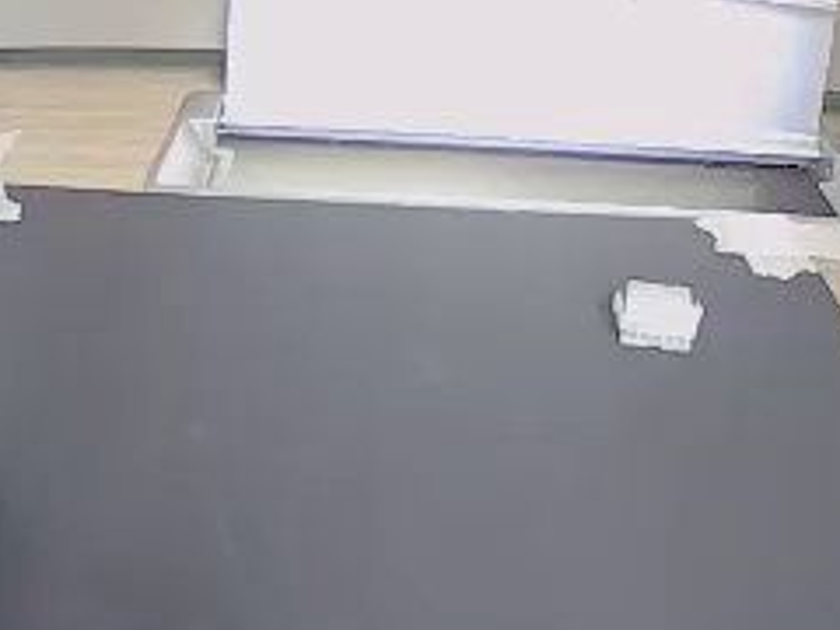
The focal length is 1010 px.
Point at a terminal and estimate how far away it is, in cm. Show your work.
Location: (656, 316)
Edges: (614, 316), (701, 316)
Apparent span = 701 − 614 = 87 px
Real span ≈ 3.1 cm
Depth = focal length × real span ÷ apparent span = 1010 × 3.1 ÷ 87 = 36.0 cm
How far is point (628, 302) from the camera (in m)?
0.349
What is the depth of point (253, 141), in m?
0.478
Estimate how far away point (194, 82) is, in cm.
49.3
